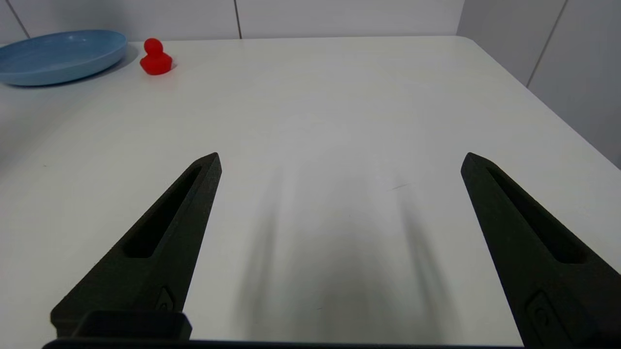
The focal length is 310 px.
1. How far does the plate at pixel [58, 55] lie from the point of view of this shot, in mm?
505 mm
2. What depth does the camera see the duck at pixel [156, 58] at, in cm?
44.4 cm
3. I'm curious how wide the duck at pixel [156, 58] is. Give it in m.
0.038 m
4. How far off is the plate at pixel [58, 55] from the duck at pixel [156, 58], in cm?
20.1 cm
